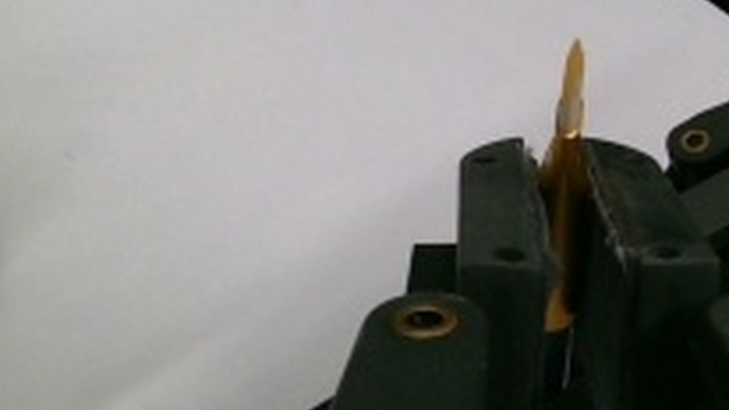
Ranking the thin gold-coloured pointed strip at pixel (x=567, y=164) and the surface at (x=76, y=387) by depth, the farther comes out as the surface at (x=76, y=387).
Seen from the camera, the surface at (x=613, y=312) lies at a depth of 8.2 cm.
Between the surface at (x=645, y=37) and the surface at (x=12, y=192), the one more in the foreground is the surface at (x=12, y=192).
